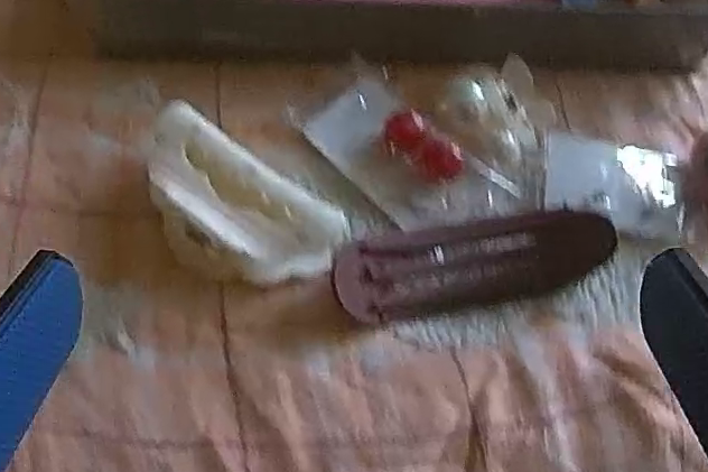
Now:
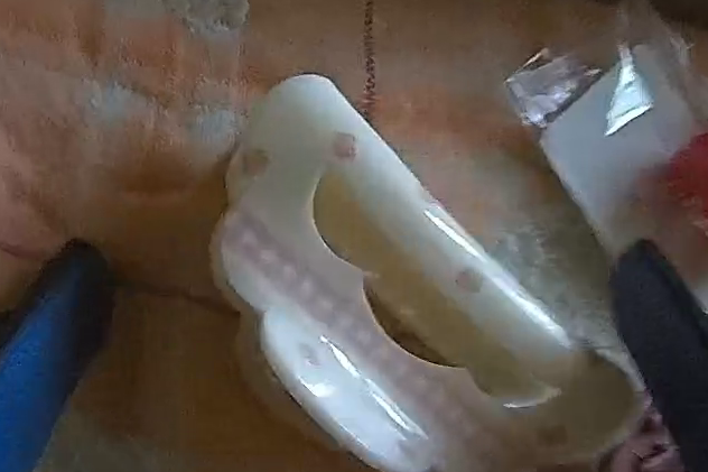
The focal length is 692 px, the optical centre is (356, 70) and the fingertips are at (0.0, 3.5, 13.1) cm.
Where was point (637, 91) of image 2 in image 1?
[361, 102]
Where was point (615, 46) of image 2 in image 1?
[349, 83]
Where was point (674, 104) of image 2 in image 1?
[386, 105]
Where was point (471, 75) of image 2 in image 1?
[272, 108]
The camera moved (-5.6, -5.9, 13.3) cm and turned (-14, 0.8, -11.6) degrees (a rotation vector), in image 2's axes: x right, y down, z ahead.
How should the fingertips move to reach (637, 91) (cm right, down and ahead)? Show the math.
Same point in image 1: (361, 102)
Lens distortion: large, but it mostly cancels out here
Without the rotation = (361, 102) rotated by (14, -0.8, 11.6) degrees = (362, -68)
Parallax in x = 362 - 637 = -275 px
Pixels from centre = 362 - 356 = 6 px
Depth = (focal length × move right - pixels from centre × move ahead) / parallax = (692 × (-5.6) - 6 × 13.3) / (-275) = (-3875.2 - 79.8) / (-275) = -3955 / (-275) = 14.4 cm
Right of the camera ≈ 6.2 cm
Down from the camera ≈ 0.5 cm
Offset = (right, down, depth) - fingertips = (6.2, 0.5, 14.4) - (0.0, 3.5, 13.1) = (6.2, -3.0, 1.3) cm
Between the fingers? no
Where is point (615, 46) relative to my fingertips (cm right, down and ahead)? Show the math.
Same point in image 1: (349, 83)
Lens distortion: small
Without the rotation = (349, 83) rotated by (14, -0.8, 11.6) degrees = (354, -90)
Parallax in x = 354 - 615 = -261 px
Pixels from centre = 354 - 356 = -2 px
Depth = (focal length × move right - pixels from centre × move ahead) / parallax = (692 × (-5.6) - (-2) × 13.3) / (-261) = (-3875.2 - (-26.6)) / (-261) = -3848.6 / (-261) = 14.7 cm
Right of the camera ≈ 5.8 cm
Down from the camera ≈ -0.5 cm
Offset = (right, down, depth) - fingertips = (5.8, -0.5, 14.7) - (0.0, 3.5, 13.1) = (5.8, -4.0, 1.6) cm
Between the fingers? no
